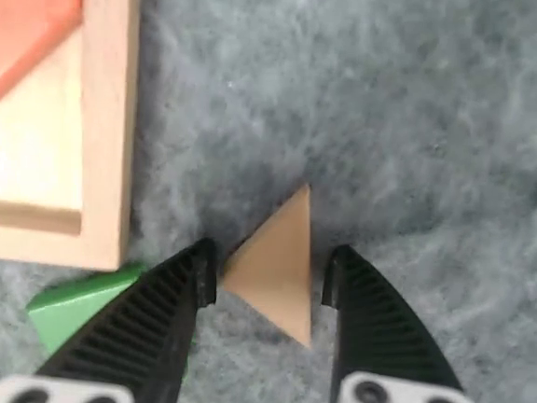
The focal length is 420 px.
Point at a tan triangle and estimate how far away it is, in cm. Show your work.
Pixel: (268, 274)
Edge pixels: (228, 266), (309, 266)
Apparent span = 309 - 228 = 81 px
True span ≈ 2.2 cm
Depth = focal length × true span / apparent span = 420 × 2.2 / 81 = 11.4 cm
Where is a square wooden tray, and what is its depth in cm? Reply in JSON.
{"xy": [36, 163], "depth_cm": 10.6}
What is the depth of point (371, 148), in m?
0.11
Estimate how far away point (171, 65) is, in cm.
10.0
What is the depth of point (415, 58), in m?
0.10
